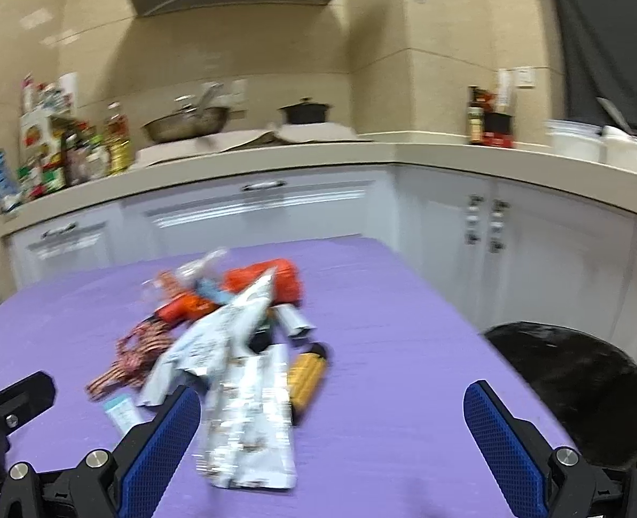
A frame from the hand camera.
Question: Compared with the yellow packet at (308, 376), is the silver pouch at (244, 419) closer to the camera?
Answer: yes

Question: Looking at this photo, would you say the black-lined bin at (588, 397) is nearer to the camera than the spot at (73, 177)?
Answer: yes

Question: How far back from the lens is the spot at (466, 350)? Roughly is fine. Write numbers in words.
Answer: two hundred fifty-three millimetres

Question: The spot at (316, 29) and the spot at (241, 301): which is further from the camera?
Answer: the spot at (316, 29)

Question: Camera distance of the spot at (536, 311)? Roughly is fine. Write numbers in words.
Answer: five hundred sixty-six millimetres

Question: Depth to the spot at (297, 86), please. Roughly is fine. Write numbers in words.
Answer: one thousand three hundred fifty-six millimetres

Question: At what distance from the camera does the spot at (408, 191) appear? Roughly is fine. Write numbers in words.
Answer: nine hundred fifty-seven millimetres

